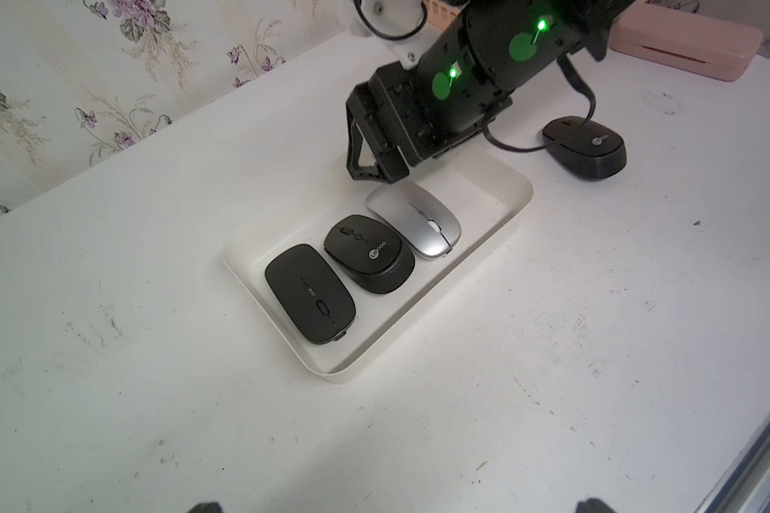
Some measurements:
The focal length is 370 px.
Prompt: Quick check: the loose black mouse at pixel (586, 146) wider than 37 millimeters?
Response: yes

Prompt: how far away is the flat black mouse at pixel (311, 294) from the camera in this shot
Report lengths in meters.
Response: 0.340 meters

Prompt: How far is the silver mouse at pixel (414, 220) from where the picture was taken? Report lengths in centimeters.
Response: 38.4 centimeters

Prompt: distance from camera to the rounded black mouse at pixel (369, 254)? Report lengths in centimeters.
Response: 34.8 centimeters

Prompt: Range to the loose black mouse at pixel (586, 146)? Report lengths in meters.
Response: 0.390 meters

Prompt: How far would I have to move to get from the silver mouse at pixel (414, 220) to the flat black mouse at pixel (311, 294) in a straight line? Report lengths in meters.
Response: 0.130 meters

